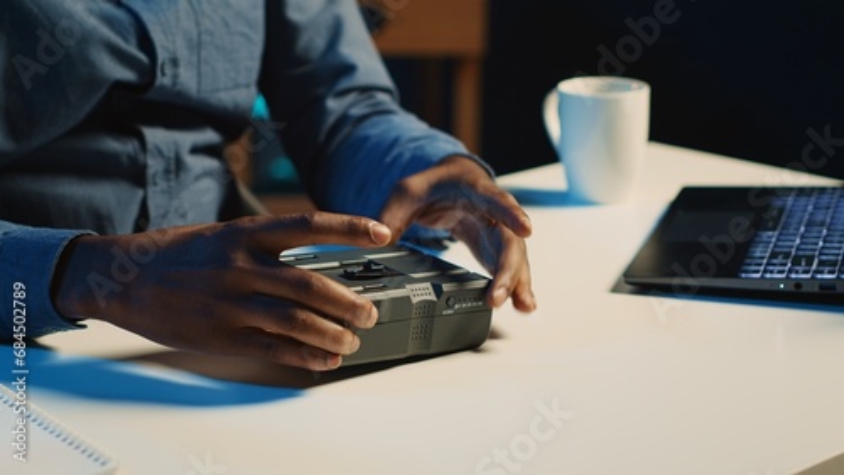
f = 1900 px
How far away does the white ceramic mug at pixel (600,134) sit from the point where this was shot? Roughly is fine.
The white ceramic mug at pixel (600,134) sits about 156 cm away.
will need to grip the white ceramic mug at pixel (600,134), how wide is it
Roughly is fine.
Around 8 cm across.
